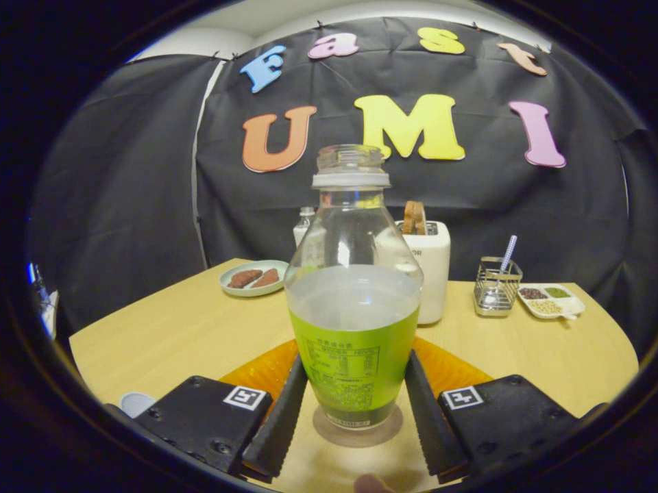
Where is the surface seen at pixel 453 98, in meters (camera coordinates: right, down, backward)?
(0.358, -0.536, -0.443)

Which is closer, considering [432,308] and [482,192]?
[432,308]

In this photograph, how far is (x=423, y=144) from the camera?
53.3 centimetres

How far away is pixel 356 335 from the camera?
8.1 centimetres

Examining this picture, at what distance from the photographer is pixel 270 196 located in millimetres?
747

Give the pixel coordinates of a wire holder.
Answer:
(497, 287)

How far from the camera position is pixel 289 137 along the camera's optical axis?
683mm

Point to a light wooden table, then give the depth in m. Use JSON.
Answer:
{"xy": [188, 329], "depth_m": 0.336}

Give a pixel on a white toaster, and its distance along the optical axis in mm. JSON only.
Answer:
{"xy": [432, 267], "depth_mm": 296}

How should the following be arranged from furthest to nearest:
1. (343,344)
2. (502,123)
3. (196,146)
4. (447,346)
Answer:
1. (196,146)
2. (502,123)
3. (447,346)
4. (343,344)

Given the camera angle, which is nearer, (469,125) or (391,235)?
(391,235)

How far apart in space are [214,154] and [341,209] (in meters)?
0.997

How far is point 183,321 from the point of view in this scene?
0.362 m

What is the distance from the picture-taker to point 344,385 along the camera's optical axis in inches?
3.59

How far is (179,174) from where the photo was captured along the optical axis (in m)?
0.783

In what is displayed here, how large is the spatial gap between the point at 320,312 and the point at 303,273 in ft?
0.066

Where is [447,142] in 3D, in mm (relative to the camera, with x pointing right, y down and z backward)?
(328, -353, -501)

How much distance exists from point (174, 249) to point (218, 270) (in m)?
0.371

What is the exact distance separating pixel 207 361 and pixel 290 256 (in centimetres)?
54.0

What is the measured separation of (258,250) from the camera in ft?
2.695
